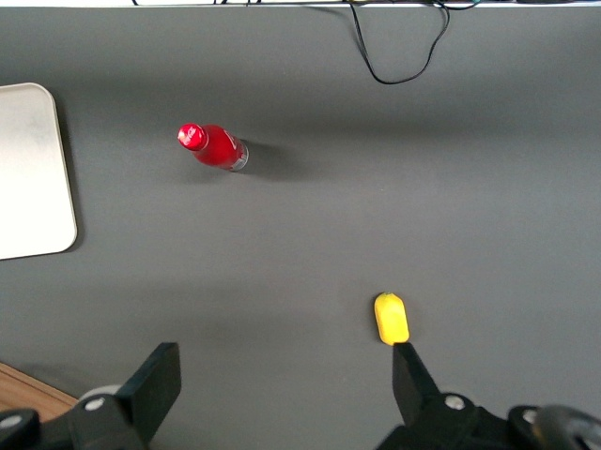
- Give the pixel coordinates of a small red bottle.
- <214, 146>
